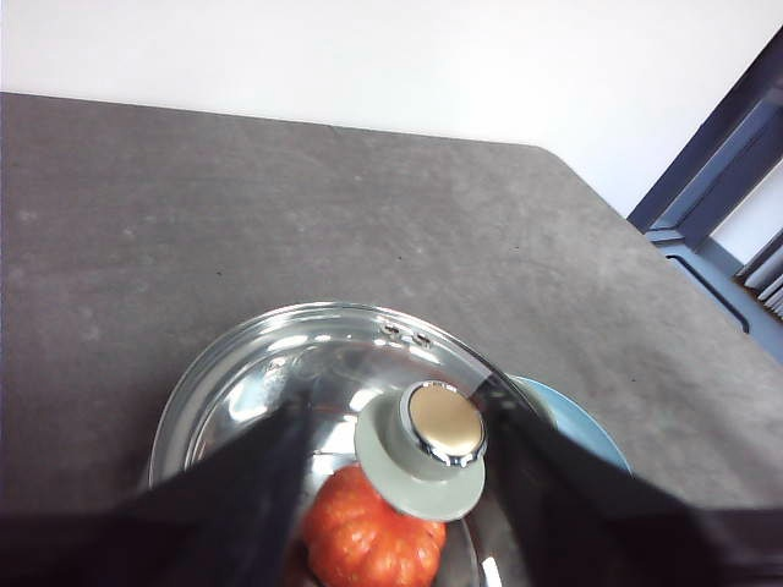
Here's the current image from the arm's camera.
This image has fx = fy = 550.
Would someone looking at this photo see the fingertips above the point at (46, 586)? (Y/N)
Y

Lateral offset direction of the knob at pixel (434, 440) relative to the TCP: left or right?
right

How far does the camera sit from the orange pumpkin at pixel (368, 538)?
29.6cm

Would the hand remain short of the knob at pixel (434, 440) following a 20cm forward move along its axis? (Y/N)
N

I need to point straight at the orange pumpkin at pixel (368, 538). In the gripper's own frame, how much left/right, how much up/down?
left: 1.7cm / down: 15.4cm

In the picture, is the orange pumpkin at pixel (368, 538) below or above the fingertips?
below

